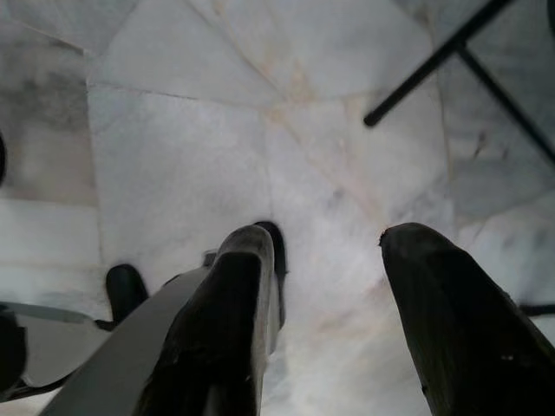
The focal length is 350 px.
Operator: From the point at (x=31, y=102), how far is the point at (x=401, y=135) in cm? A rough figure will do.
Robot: About 69 cm
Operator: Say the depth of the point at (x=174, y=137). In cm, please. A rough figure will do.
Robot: About 65 cm
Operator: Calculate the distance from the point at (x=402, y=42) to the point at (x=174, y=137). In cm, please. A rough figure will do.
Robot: About 45 cm
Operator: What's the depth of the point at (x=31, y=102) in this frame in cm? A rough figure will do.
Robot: About 66 cm
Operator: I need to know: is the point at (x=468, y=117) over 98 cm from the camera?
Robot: No
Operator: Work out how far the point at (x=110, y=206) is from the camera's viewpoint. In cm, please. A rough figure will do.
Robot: About 65 cm
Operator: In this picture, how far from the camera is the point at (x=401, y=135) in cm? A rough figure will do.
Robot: About 62 cm
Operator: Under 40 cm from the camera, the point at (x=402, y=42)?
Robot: No
